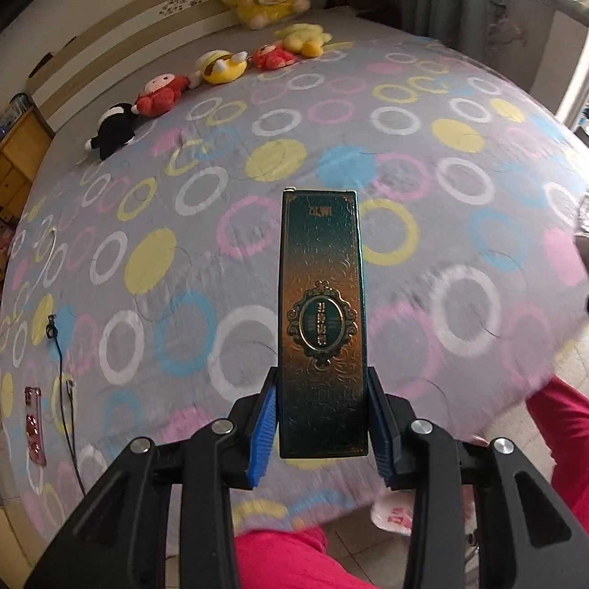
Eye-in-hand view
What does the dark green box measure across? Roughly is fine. Approx. 34 mm.
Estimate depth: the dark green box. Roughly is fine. Approx. 106 mm.
